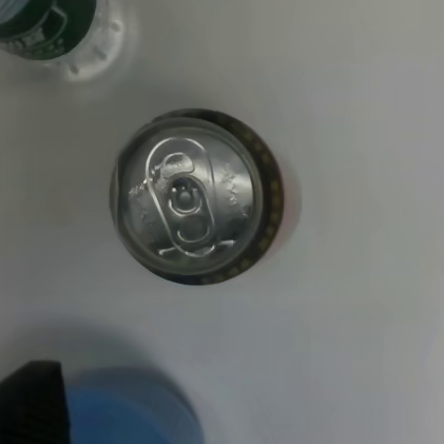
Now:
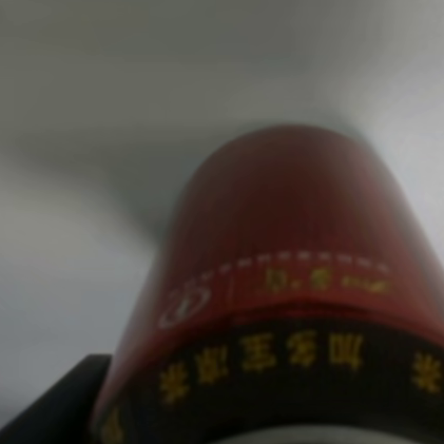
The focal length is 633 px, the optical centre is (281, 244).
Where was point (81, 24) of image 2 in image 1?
[128, 107]
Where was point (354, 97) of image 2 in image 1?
[258, 126]
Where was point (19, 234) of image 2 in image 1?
[96, 216]
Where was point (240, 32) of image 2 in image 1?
[201, 101]
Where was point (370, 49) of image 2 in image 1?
[263, 102]
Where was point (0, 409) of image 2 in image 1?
[80, 326]
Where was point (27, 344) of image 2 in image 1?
[97, 281]
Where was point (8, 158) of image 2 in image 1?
[92, 175]
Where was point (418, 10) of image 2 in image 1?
[282, 82]
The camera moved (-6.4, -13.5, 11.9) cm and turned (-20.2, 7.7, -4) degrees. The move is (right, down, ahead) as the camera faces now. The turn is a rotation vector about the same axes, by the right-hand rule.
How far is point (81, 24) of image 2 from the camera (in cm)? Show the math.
Match in image 1: (128, 107)
Lens distortion: small
Without the rotation = (128, 107) rotated by (20.2, -7.7, 4) degrees = (21, -189)
Disparity in y = -189 - 24 = -213 px
Pixels from centre = -189 - 244 = -433 px
Depth = (focal length * move down - pixels from centre * move ahead) / disparity = (633 * (-13.5) - (-433) * 11.9) / (-213) = (-8545.5 - (-5152.7)) / (-213) = -3392.8 / (-213) = 15.9 cm
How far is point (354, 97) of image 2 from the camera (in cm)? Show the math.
Match in image 1: (258, 126)
Lens distortion: small
Without the rotation = (258, 126) rotated by (20.2, -7.7, 4) degrees = (180, -142)
Disparity in y = -142 - 97 = -239 px
Pixels from centre = -142 - 244 = -386 px
Depth = (focal length * move down - pixels from centre * move ahead) / disparity = (633 * (-13.5) - (-386) * 11.9) / (-239) = (-8545.5 - (-4593.4)) / (-239) = -3952.1 / (-239) = 16.5 cm
